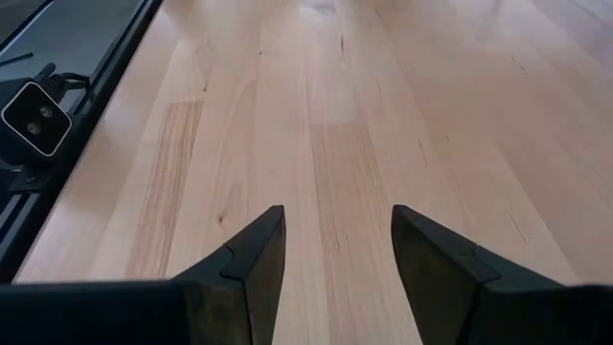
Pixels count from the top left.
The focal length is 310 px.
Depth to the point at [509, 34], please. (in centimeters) It's about 33.5 centimeters away.
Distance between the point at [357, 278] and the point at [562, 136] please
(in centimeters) Looks like 20.1 centimeters.
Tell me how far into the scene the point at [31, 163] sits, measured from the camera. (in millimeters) I'd estimate 224 millimeters.
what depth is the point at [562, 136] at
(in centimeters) Estimated at 23.9 centimeters.
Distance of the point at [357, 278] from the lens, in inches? About 7.0 inches.
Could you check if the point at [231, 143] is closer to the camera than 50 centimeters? Yes.
